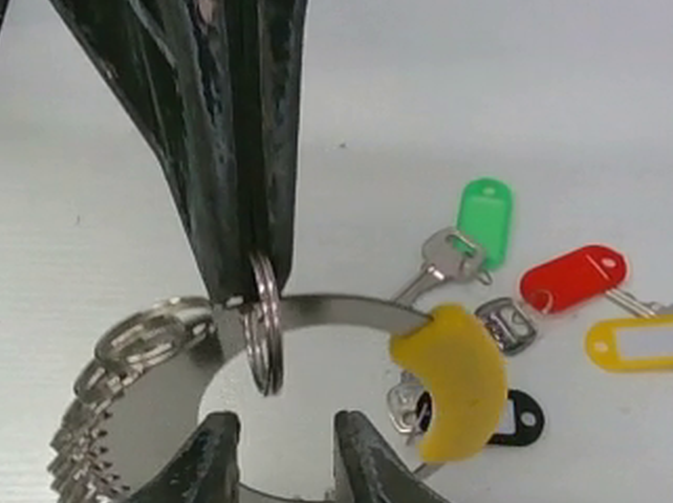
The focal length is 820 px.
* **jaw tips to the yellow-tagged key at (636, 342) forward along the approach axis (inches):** 4.6
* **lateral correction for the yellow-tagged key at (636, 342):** right
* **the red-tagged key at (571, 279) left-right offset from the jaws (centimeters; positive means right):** +11.4
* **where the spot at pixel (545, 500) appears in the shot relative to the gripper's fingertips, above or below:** below
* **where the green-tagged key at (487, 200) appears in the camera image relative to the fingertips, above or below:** above
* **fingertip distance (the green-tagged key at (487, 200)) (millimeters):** 233
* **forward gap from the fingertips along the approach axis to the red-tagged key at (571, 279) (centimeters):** 14.5
